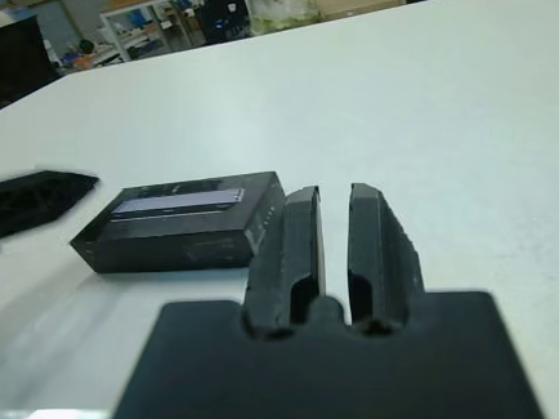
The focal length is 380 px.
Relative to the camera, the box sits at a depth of 202 mm.
